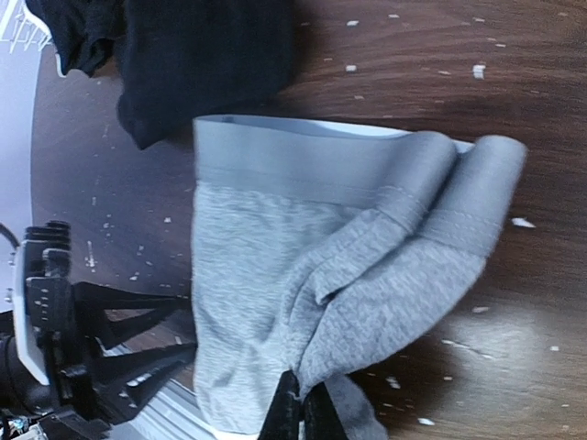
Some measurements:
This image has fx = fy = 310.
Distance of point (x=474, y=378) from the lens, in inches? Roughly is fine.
5 in
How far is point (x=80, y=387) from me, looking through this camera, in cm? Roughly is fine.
14 cm
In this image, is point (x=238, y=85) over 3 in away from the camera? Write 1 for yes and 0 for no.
1
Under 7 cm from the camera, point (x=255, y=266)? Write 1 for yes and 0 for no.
0
